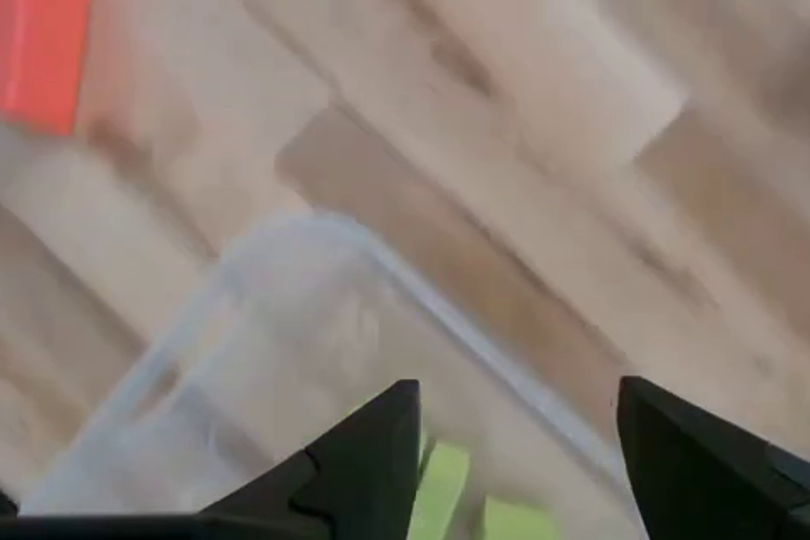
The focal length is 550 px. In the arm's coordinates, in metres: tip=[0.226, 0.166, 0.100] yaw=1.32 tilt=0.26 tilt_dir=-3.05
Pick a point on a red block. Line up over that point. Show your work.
Red block: at (10, 41)
Spot straight below the gripper: (525, 318)
Gap right in the image ≈ -0.179 m
Gap up in the image ≈ 0.099 m
Image right, in the arm's axes = (cos(yaw), sin(yaw)) = (cos(1.32), sin(1.32)) = (0.248, 0.969)
Image up, in the arm's axes = (-sin(yaw), cos(yaw)) = (-0.969, 0.248)
Move = gap right · image right + gap up · image up = -0.179 · (0.248, 0.969) + 0.099 · (-0.969, 0.248) = (-0.140, -0.149) m
Goal = tip + move = (0.226, 0.166) + (-0.140, -0.149) = (0.086, 0.017) m
Length of the move = √((-0.140)² + (-0.149)²) = 0.204 m
Lined up before moving (within 0.02 m)? 0.204 ≥ 0.02, so no
